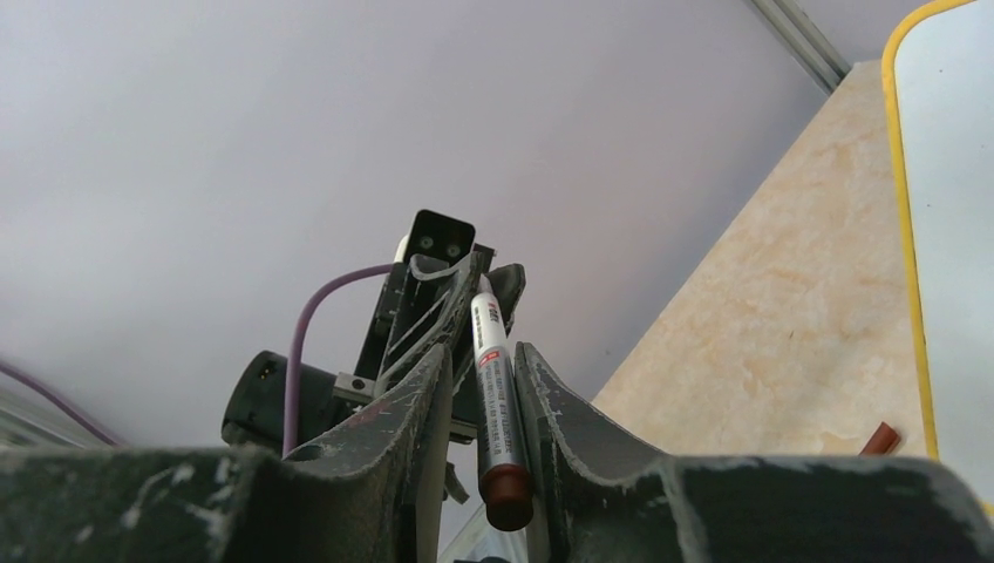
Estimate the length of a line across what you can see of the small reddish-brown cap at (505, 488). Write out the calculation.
Actual size ≈ 1.2 cm
Endpoints: (503, 465), (510, 530)
Size in pixels = √((510 − 503)² + (530 − 465)²) = 65 px
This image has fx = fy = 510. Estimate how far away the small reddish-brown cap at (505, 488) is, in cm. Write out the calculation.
Depth = focal length × actual size ÷ size in pixels = 510 × 1.2 ÷ 65 = 9.4 cm
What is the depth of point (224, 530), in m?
0.03
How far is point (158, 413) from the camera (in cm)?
66.6
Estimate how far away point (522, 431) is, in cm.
11.2
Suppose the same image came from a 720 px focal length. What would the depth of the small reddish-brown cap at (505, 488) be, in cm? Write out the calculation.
Depth = focal length × actual size ÷ size in pixels = 720 × 1.2 ÷ 65 = 13.3 cm
